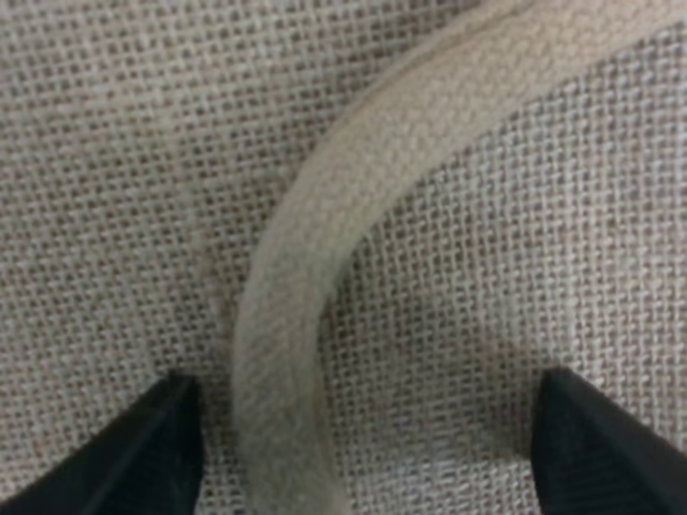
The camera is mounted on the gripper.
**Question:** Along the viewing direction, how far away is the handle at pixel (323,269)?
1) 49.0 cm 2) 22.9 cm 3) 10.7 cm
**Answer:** 3) 10.7 cm

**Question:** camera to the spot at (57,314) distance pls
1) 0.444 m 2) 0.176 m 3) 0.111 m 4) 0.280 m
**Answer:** 3) 0.111 m

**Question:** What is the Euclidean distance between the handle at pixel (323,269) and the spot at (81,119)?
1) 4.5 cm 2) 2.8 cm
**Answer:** 1) 4.5 cm

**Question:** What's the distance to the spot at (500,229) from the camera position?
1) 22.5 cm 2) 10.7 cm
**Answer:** 2) 10.7 cm

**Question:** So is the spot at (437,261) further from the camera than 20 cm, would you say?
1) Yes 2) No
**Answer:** 2) No

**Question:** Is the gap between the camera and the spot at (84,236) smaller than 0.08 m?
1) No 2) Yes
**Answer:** 1) No

